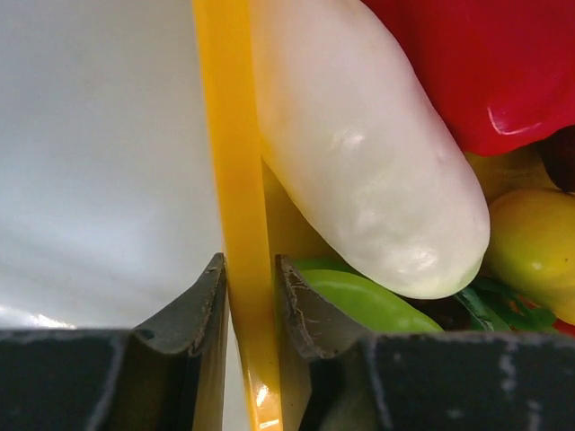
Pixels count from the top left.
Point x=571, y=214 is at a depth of six inches.
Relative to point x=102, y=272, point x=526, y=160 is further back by one inch.
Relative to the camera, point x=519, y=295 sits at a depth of seven inches.
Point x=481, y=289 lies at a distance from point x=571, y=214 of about two inches.
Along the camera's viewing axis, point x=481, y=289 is six inches out.
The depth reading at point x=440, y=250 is five inches.
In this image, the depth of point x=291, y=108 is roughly four inches.
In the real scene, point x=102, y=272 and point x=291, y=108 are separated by four inches, point to point.
